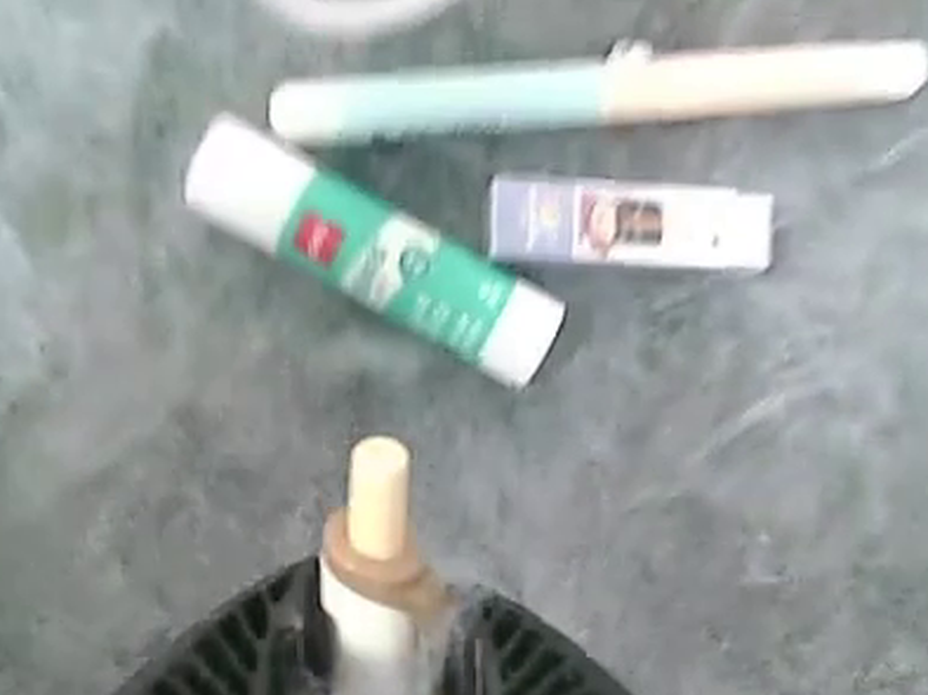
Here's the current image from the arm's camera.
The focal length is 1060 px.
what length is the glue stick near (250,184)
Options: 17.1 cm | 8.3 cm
8.3 cm

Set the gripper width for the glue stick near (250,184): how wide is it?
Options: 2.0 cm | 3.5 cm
2.0 cm

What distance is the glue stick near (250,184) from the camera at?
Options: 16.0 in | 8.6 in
8.6 in

